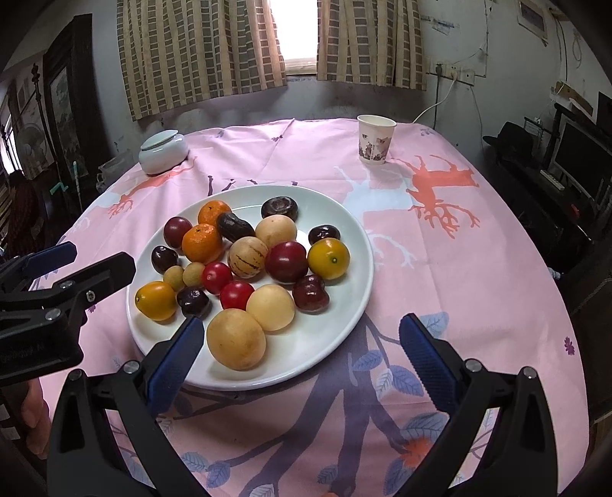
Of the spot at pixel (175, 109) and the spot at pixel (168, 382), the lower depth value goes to the spot at pixel (168, 382).
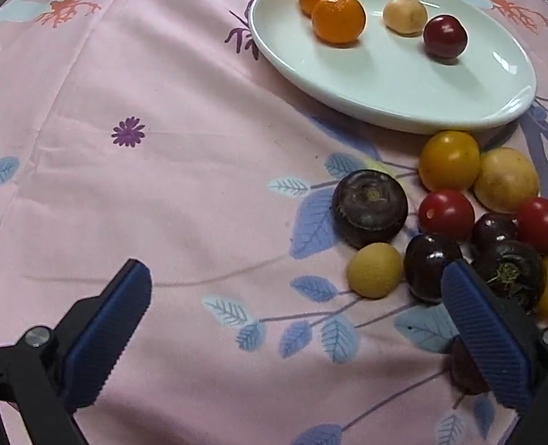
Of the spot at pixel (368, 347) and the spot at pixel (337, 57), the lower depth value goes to the spot at pixel (368, 347).
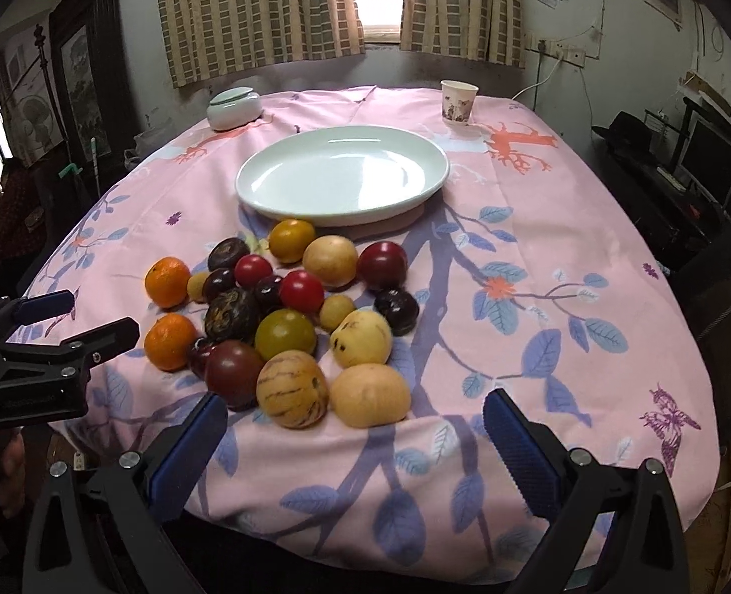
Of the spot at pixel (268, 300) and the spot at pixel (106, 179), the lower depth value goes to the spot at pixel (268, 300).
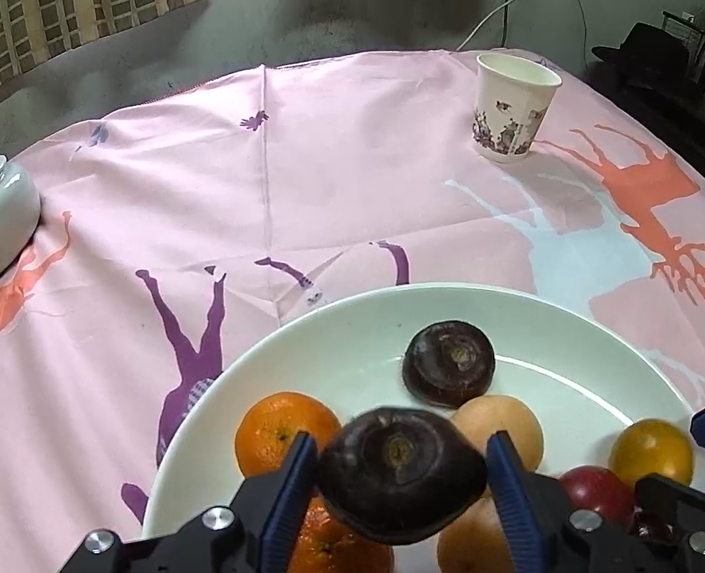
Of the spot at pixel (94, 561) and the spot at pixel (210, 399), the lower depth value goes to the spot at pixel (94, 561).
